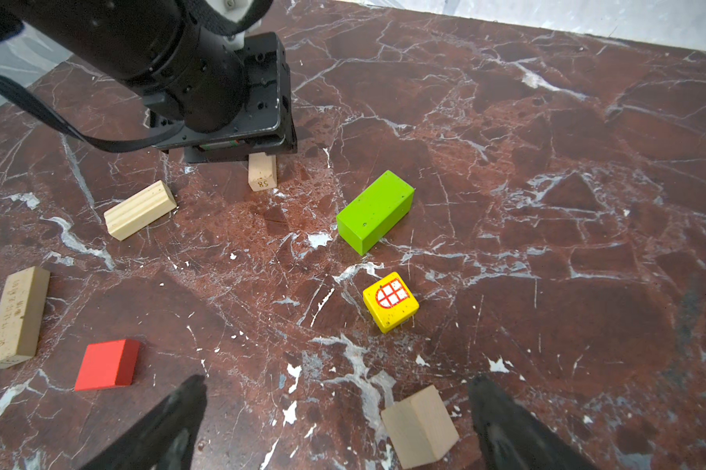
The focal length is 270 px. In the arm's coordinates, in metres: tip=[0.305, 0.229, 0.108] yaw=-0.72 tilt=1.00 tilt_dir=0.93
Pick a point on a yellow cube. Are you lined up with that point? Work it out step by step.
Yellow cube: pixel (390, 300)
Where the gripper would land if it went straight down: (349, 395)
Offset right in the picture ≈ 0.031 m
Offset up in the picture ≈ 0.054 m
Picture right, in the arm's axes = (cos(yaw), sin(yaw)) = (cos(-0.72), sin(-0.72)) = (0.752, -0.659)
Picture up, in the arm's axes = (-sin(yaw), cos(yaw)) = (0.659, 0.752)
Move = offset right × picture right + offset up × picture up = 0.031 × (0.752, -0.659) + 0.054 × (0.659, 0.752) = (0.059, 0.020) m
Goal = tip + move = (0.305, 0.229) + (0.059, 0.020) = (0.364, 0.249) m
Distance to move = √(0.059² + 0.020²) = 0.062 m
Lined up (within 0.02 m)? 0.062 ≥ 0.02, so no
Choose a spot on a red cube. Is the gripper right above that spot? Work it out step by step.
Red cube: pixel (107, 367)
Where the gripper would land if it went straight down: (349, 395)
Offset right in the picture ≈ -0.173 m
Offset up in the picture ≈ 0.017 m
Picture right, in the arm's axes = (cos(yaw), sin(yaw)) = (cos(-0.72), sin(-0.72)) = (0.752, -0.659)
Picture up, in the arm's axes = (-sin(yaw), cos(yaw)) = (0.659, 0.752)
Move = offset right × picture right + offset up × picture up = -0.173 × (0.752, -0.659) + 0.017 × (0.659, 0.752) = (-0.119, 0.127) m
Goal = tip + move = (0.305, 0.229) + (-0.119, 0.127) = (0.186, 0.356) m
Distance to move = √((-0.119)² + 0.127²) = 0.174 m
Lined up (within 0.02 m)? 0.174 ≥ 0.02, so no
